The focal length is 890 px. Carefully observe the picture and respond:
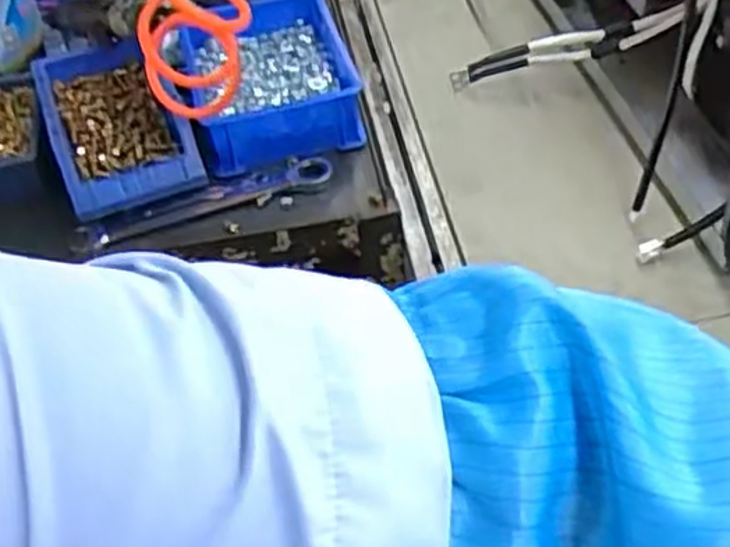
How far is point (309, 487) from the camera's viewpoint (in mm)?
180

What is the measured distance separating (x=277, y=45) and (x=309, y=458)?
0.801 meters

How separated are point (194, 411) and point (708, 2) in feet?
2.343

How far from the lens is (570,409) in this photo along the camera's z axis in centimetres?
19.2

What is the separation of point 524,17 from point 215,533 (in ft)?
3.237

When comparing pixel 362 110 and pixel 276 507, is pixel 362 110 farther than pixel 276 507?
Yes

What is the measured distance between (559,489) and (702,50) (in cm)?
68.0

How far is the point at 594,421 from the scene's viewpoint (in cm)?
19.2

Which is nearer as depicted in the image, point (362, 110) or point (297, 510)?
point (297, 510)

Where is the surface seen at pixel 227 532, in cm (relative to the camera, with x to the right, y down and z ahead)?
(-2.8, 5.3, 17.9)

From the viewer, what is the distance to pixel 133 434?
0.177 metres

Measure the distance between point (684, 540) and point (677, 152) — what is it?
2.297 ft

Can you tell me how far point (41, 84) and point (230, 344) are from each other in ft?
2.420

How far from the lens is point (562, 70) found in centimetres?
88.4

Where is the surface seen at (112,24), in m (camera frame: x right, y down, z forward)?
(-0.233, -0.229, 0.827)

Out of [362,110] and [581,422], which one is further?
[362,110]

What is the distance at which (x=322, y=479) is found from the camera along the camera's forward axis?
18.1 cm

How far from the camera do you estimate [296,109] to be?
800mm

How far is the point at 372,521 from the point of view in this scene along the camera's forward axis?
18.0 centimetres

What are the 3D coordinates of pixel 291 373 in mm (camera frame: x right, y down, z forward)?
(-15, 21, 187)

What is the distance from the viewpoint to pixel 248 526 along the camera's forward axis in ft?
0.587
